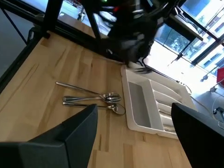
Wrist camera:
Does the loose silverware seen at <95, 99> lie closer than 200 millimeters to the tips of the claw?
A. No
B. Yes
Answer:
A. No
